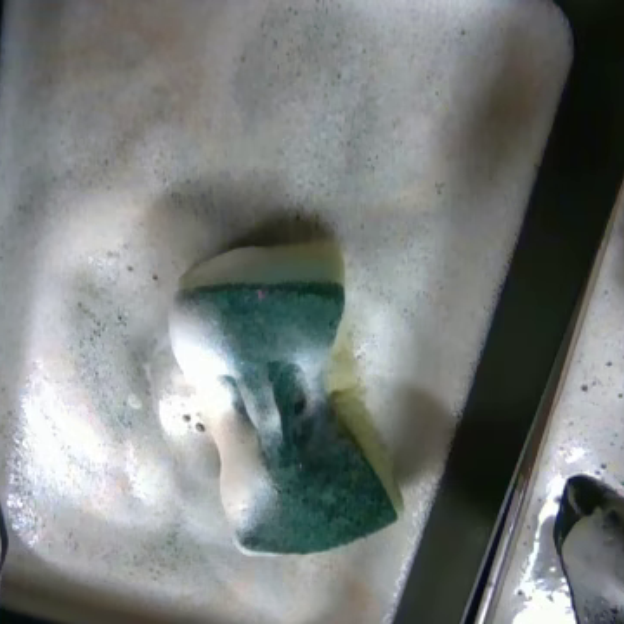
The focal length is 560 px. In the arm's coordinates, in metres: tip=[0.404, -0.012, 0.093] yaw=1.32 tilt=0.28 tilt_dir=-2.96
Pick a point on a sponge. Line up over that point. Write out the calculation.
Sponge: at (311, 496)
Spot straight below the gripper: (309, 381)
Offset right in the picture ≈ 0.001 m
Offset up in the picture ≈ -0.034 m
Picture right, in the arm's axes = (cos(yaw), sin(yaw)) = (cos(1.32), sin(1.32)) = (0.248, 0.969)
Picture up, in the arm's axes = (-sin(yaw), cos(yaw)) = (-0.969, 0.248)
Move = offset right · picture right + offset up · picture up = 0.001 · (0.248, 0.969) + (-0.034) · (-0.969, 0.248) = (0.033, -0.007) m
New position = tip + move = (0.404, -0.012) + (0.033, -0.007) = (0.437, -0.019) m
Distance to move = √(0.033² + (-0.007)²) = 0.034 m
Lined up before the move (within 0.02 m)? 0.034 ≥ 0.02, so no
